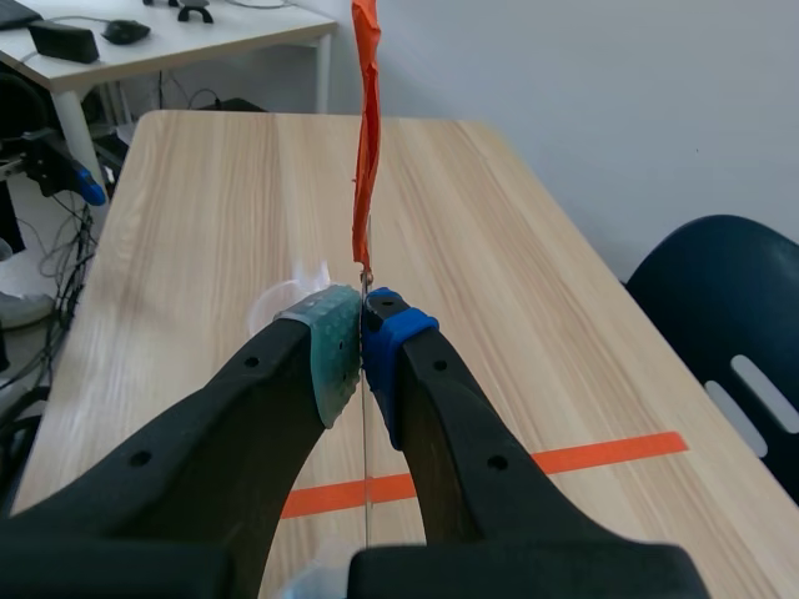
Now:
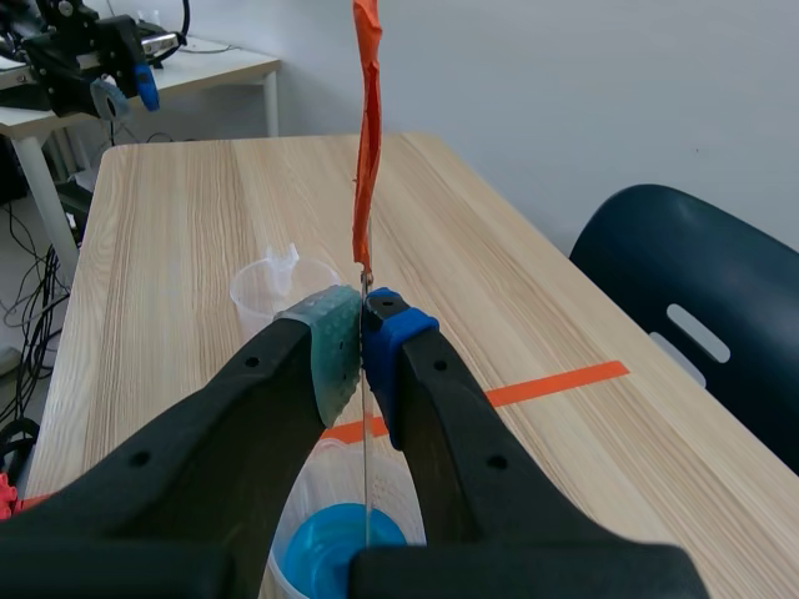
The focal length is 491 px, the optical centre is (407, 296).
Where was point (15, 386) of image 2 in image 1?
[45, 335]
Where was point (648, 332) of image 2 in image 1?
[706, 385]
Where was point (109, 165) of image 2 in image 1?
[144, 132]
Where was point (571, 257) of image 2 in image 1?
[628, 285]
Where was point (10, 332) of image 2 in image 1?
[44, 281]
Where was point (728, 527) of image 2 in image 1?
out of view
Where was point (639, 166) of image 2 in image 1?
[717, 183]
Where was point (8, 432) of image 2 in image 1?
[21, 403]
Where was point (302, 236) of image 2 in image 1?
[338, 237]
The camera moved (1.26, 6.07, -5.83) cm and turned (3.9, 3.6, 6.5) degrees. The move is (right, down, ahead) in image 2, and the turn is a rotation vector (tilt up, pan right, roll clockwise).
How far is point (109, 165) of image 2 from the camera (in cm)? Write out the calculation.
In image 1: (144, 132)
Lens distortion: small
Without the rotation = (144, 132) rotated by (-3.9, -3.6, -6.5) degrees = (93, 196)
Disparity in y = 196 - 165 = 31 px
Pixels from centre = 196 - 296 = -100 px
Depth = (focal length × move down - pixels from centre × move ahead) / disparity = (491 × 6.07 - (-100) × (-5.83)) / 31 = (2980.37 - 583) / 31 = 2397.37 / 31 = 77.3 cm
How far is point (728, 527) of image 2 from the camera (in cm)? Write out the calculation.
In image 1: out of view, so can't triangulate
Depth ≈ 37.9 cm
